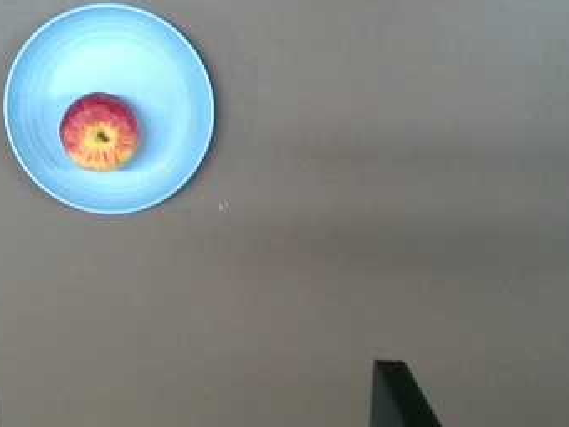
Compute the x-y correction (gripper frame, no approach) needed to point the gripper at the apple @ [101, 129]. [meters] 0.098 to the left / 0.046 up
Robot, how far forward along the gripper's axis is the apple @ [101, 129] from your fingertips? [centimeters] 41.7
